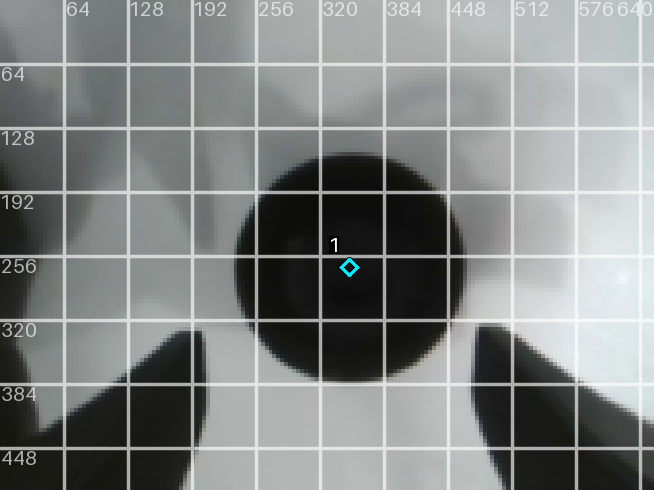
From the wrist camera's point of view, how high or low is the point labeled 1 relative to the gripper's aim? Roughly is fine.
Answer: up: 3 millimetres
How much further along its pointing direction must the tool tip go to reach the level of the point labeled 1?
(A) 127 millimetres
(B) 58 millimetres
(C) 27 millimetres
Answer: B
